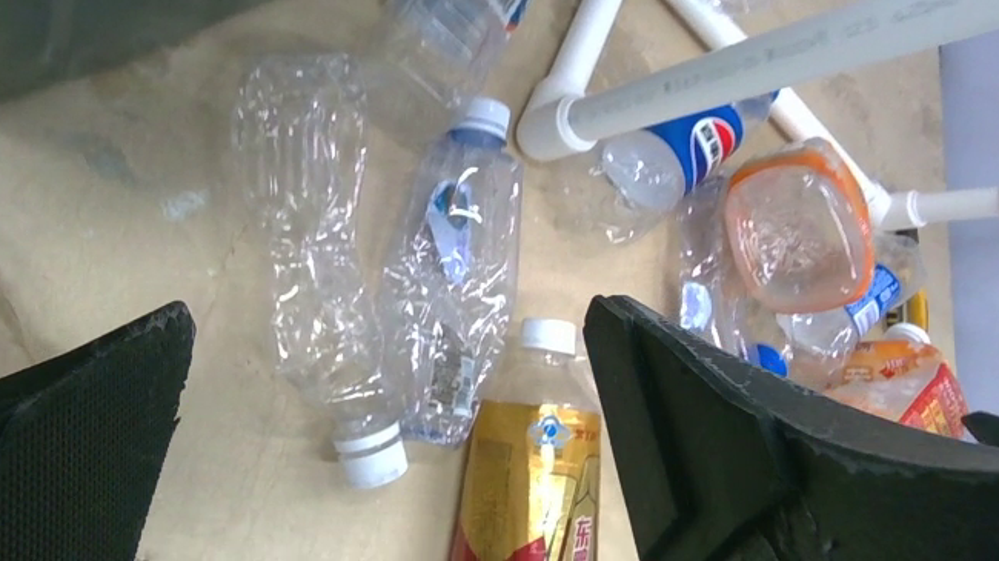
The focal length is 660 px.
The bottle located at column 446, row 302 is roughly 7.1 cm across.
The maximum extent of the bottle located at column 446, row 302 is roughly 17.8 cm.
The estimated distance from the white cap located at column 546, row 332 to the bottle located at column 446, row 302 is 5.8 cm.
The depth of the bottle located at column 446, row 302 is 33.8 cm.
